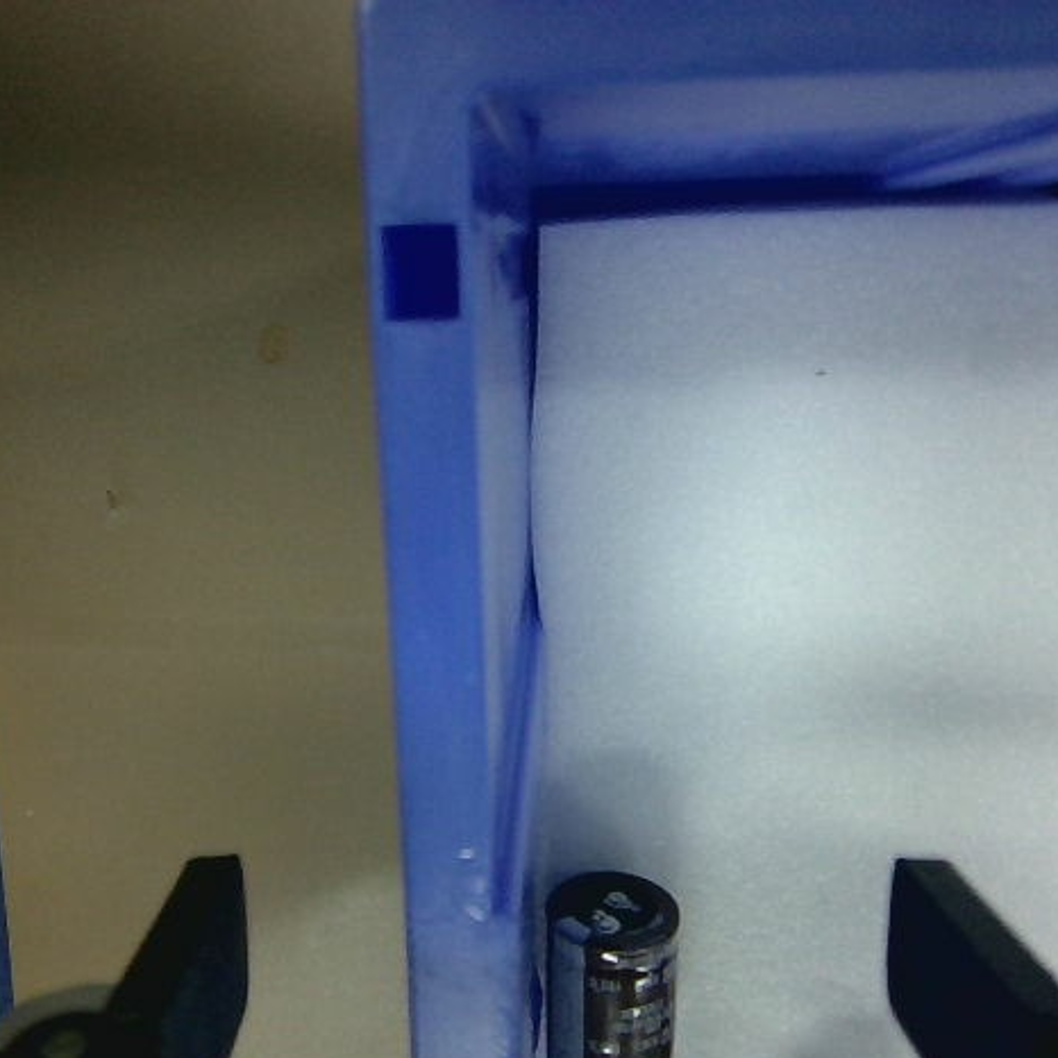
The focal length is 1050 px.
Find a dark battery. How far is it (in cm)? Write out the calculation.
Location: (611, 977)
Endpoints: (544, 979), (674, 984)
Size in the image = √((674 − 544)² + (984 − 979)²) = 130 px
Physical size ≈ 2.9 cm
Depth = focal length × physical size / size in the image = 1050 × 2.9 / 130 = 23.4 cm
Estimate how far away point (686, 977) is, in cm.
26.3
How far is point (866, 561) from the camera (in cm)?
23.4
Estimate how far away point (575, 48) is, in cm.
11.1
